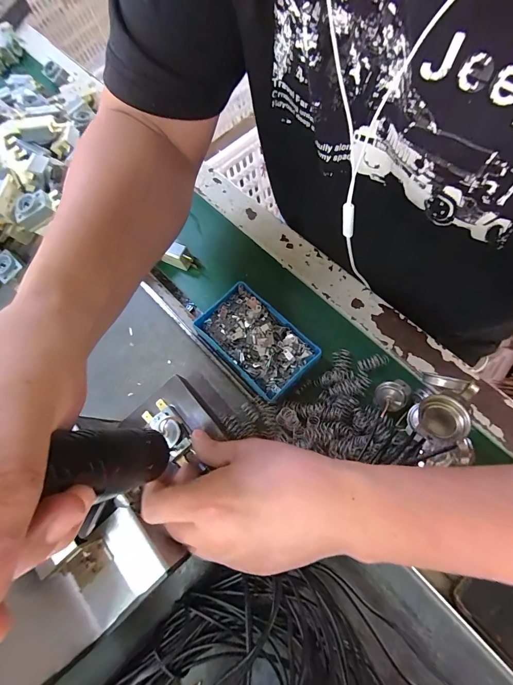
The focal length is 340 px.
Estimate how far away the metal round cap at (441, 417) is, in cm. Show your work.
Endpoints: (418, 417), (471, 417)
True size ≈ 3.1 cm
Apparent size = 471 − 418 = 53 px
Distance from the camera = focal length × true size / apparent size = 340 × 3.1 / 53 = 19.9 cm
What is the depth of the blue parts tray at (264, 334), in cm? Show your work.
Endpoints: (215, 302), (295, 383)
True size ≈ 11.3 cm
Apparent size = √((295 − 215)² + (383 − 302)²) = 114 px
Distance from the camera = focal length × true size / apparent size = 340 × 11.3 / 114 = 33.7 cm
